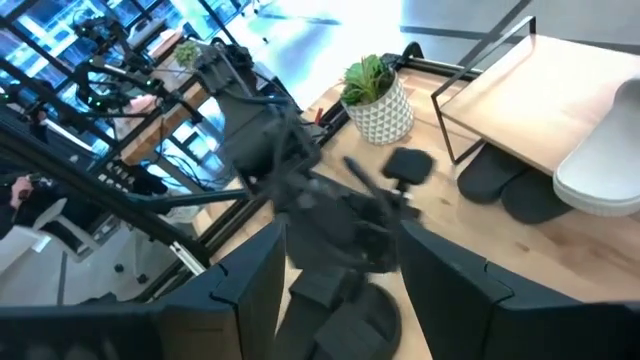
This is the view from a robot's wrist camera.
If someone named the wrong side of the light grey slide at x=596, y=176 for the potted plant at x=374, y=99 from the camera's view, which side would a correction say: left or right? left
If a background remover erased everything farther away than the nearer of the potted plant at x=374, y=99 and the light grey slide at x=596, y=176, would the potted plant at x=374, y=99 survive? no
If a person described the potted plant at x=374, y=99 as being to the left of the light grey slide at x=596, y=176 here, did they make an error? no
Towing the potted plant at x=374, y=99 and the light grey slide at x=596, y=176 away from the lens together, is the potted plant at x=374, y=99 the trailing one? no
